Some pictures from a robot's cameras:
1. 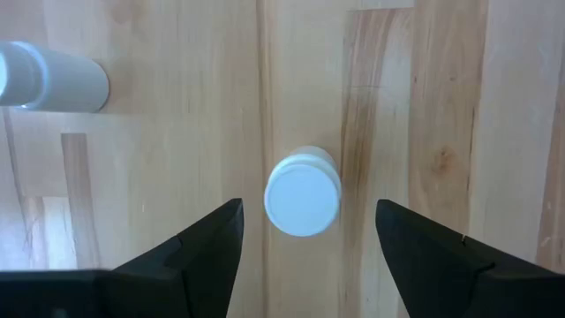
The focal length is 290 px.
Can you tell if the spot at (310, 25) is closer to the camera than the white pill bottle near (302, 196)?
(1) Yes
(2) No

2

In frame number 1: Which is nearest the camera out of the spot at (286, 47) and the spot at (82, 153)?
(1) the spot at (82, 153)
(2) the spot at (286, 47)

2

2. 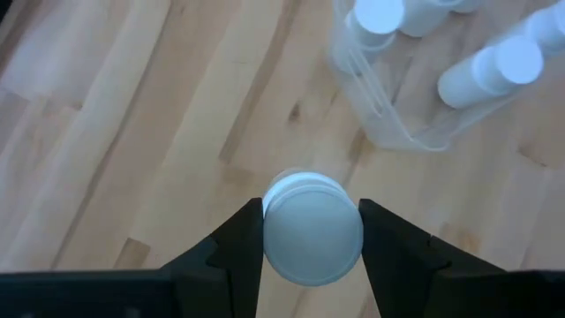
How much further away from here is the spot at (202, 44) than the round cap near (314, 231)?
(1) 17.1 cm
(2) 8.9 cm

1

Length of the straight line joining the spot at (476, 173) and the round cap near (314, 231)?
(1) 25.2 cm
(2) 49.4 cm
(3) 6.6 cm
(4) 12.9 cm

1

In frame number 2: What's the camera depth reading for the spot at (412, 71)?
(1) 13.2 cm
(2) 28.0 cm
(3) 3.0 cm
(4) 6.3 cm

2

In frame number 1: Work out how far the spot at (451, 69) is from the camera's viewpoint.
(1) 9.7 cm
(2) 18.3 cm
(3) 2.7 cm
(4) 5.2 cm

2

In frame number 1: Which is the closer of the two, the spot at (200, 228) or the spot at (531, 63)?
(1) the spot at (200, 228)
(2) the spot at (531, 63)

1

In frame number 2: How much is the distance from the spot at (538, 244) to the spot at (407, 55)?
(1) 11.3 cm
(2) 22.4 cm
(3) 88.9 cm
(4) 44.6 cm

2

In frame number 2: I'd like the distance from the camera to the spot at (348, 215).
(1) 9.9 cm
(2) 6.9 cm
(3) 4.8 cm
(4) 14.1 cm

1

